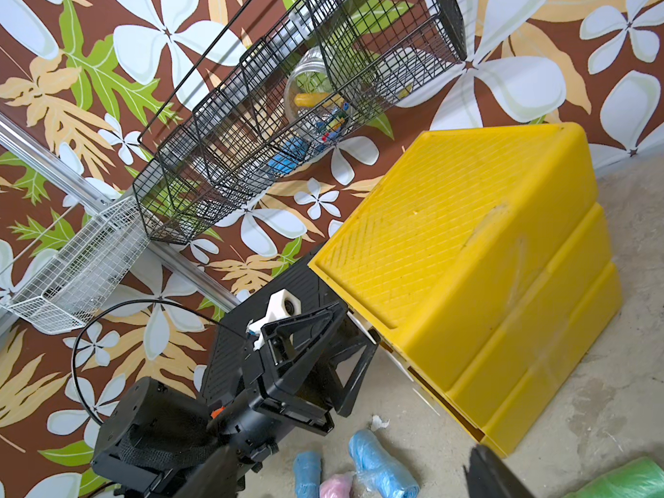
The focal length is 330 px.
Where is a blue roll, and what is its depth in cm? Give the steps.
Position in the image: (382, 472)
Opposite edges: (366, 485), (395, 459)
Apparent size = √((395 − 366)² + (485 − 459)²) = 39 px
True size ≈ 4.6 cm
Depth = focal length × true size / apparent size = 330 × 4.6 / 39 = 38.9 cm
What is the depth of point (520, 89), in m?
0.452
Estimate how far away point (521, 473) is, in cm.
32.7
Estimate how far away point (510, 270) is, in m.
0.243
